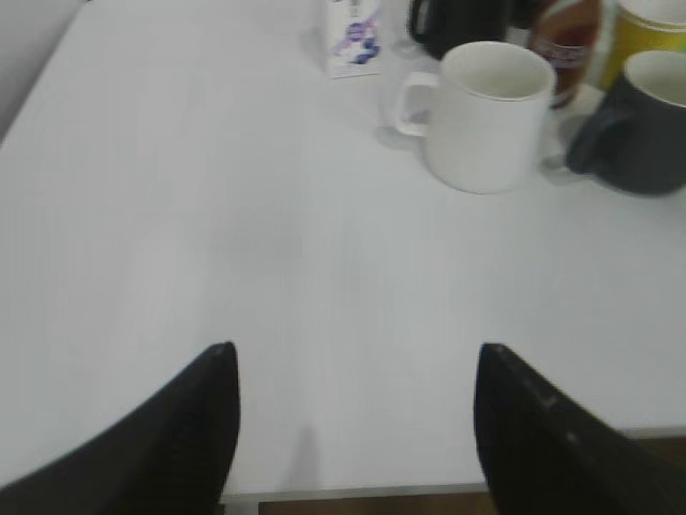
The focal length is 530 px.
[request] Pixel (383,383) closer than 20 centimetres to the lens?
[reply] no
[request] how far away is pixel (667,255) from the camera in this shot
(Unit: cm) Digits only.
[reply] 38.0
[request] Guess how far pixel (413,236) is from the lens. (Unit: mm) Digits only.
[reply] 390
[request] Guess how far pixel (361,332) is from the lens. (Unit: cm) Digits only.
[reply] 33.4
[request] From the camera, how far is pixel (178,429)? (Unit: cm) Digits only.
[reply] 8.4
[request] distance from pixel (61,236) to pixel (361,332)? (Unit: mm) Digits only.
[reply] 230
